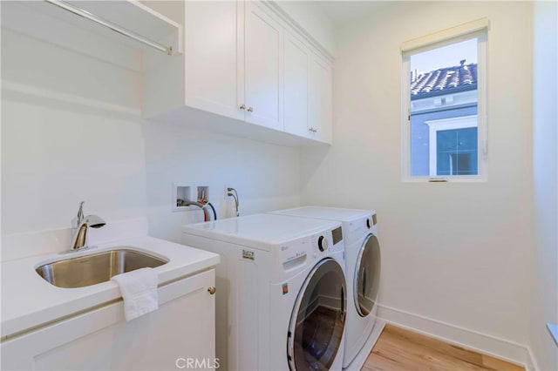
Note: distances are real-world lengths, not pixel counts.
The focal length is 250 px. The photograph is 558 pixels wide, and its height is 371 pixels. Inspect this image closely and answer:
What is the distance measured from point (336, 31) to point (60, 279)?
2717mm

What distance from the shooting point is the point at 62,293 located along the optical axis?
688mm

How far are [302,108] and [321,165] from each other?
730 mm

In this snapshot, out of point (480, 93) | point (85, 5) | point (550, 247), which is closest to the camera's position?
point (85, 5)

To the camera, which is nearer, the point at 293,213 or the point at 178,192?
the point at 178,192

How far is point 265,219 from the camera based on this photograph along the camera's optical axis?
1.65m

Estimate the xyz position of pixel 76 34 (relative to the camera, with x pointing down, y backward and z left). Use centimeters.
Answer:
(-71, -117, 95)

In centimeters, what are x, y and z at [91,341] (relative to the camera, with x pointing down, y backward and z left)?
(43, -69, 52)

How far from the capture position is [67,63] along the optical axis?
3.79ft

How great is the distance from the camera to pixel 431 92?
2031 millimetres

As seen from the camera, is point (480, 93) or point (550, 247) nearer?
point (550, 247)

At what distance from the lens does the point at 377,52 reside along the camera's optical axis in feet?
7.16

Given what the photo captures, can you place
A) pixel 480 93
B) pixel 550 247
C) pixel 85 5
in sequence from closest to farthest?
pixel 85 5 < pixel 550 247 < pixel 480 93

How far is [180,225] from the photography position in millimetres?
1568

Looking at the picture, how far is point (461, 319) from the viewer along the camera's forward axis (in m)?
1.86

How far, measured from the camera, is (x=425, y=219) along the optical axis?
6.53 ft

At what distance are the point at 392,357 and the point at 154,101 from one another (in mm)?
2191

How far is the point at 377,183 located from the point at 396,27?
1315 mm

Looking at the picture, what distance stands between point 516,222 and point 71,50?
2.76 metres

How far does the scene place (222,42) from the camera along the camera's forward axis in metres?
1.31

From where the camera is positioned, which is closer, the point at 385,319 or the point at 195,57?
the point at 195,57

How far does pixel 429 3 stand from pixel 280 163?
174cm

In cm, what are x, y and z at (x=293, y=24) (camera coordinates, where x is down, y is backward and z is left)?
(-115, -179, -10)
